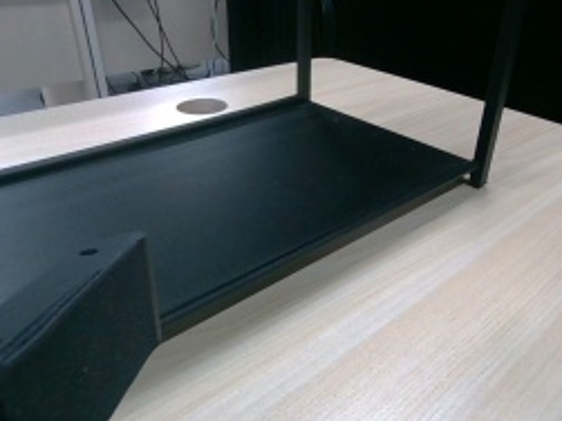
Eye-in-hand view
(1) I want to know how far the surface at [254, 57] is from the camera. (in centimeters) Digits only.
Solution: 143.6
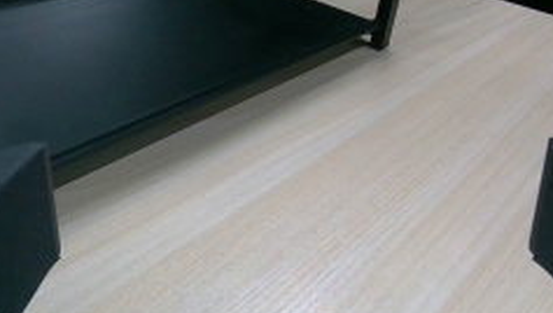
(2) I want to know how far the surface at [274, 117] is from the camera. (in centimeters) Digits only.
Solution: 26.9
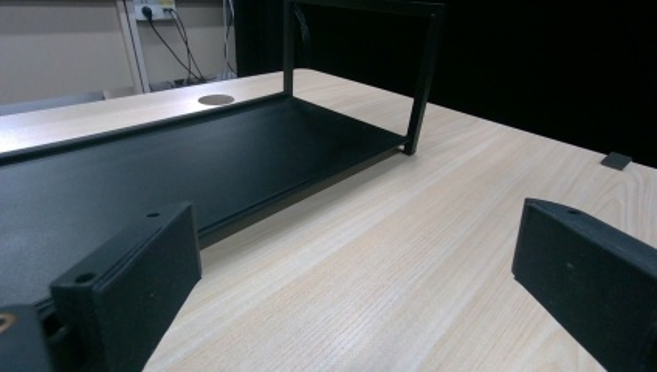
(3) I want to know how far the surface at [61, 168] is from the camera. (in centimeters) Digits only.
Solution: 27.7
